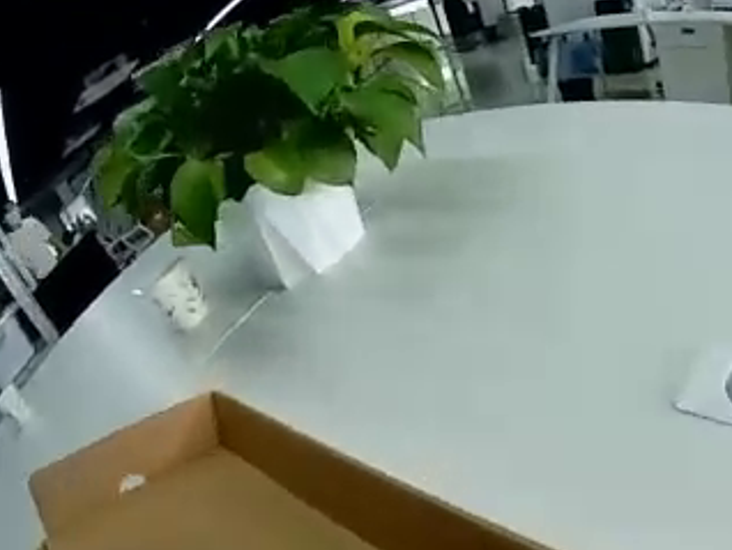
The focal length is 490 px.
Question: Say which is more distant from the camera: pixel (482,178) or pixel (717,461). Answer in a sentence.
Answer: It would be pixel (482,178).

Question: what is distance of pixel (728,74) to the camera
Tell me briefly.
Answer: About 205.2 cm.

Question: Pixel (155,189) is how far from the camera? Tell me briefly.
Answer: Estimated at 47.7 cm.

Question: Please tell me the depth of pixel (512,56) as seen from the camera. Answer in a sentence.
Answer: It's about 480.3 cm away.

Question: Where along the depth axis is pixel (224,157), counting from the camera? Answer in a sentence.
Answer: It's about 42.6 cm away.

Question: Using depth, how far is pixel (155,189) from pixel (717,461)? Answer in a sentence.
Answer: It's about 52.5 cm.

